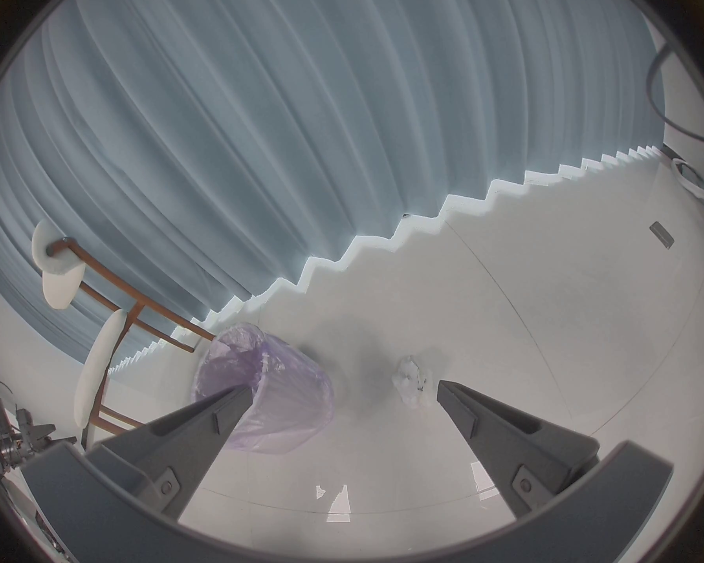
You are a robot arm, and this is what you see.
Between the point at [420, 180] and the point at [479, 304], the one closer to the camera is the point at [479, 304].
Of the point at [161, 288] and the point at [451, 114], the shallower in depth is the point at [451, 114].
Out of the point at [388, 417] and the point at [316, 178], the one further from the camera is the point at [316, 178].
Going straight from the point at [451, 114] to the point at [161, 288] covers 1272mm.
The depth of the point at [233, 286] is 741mm.
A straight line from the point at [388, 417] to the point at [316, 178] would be 674mm long.
